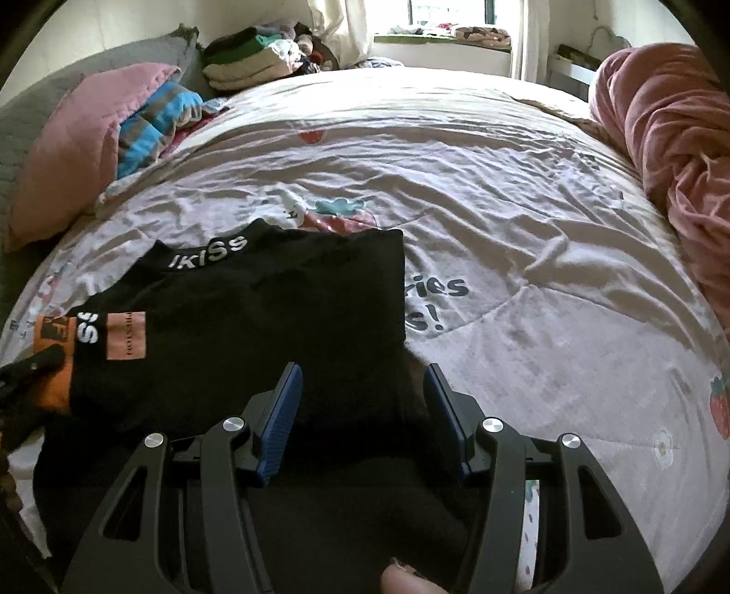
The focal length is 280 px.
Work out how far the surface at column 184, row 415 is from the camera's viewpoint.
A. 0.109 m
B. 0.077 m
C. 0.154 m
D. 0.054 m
C
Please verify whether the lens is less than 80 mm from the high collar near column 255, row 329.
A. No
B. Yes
A
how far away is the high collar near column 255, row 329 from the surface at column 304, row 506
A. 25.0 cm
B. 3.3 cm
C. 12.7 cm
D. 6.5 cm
C
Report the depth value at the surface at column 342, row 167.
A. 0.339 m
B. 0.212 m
A
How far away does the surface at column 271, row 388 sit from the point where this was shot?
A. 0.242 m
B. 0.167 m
B
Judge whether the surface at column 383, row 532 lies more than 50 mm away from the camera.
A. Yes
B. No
A
